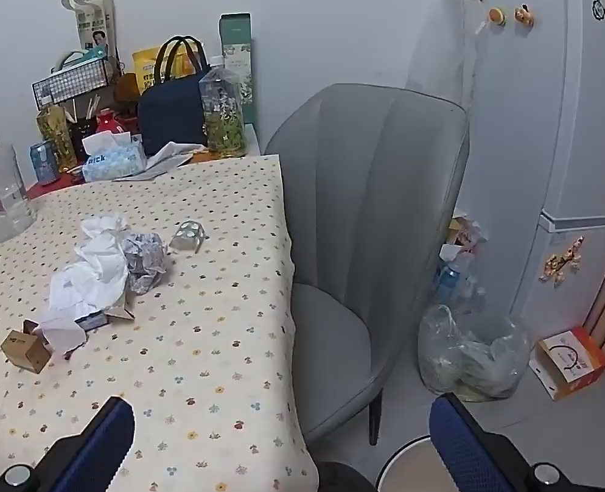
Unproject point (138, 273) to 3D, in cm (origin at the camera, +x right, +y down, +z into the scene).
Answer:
(-18.4, 2.8, 39.1)

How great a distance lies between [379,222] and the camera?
697mm

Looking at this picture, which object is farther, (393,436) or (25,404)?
(393,436)

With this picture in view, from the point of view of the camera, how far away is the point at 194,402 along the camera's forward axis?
275 mm

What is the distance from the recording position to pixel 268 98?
3.783 feet

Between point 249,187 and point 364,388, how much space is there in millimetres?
412

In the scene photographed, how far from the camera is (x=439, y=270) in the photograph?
1147 millimetres

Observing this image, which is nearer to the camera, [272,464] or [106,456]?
[106,456]

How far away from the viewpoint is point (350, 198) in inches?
30.07

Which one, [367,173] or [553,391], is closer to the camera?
[367,173]

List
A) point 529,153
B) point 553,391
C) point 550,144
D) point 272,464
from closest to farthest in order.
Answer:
point 272,464, point 550,144, point 529,153, point 553,391

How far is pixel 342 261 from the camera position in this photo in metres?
0.812

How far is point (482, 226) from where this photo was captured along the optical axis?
120.4 centimetres

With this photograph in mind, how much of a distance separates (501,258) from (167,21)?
51.43 inches

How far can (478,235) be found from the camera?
121.1 centimetres

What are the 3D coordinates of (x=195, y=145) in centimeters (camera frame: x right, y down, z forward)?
(-24.9, -24.3, 84.5)

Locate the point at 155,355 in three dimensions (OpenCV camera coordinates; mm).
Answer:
(-137, 100, 319)

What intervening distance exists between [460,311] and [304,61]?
37.93 inches

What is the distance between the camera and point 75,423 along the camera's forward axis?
0.247 meters

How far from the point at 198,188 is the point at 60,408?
18.46 inches

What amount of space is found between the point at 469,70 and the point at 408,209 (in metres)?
0.786

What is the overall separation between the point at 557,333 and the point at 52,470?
1484mm

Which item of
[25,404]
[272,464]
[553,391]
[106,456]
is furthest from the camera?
[553,391]
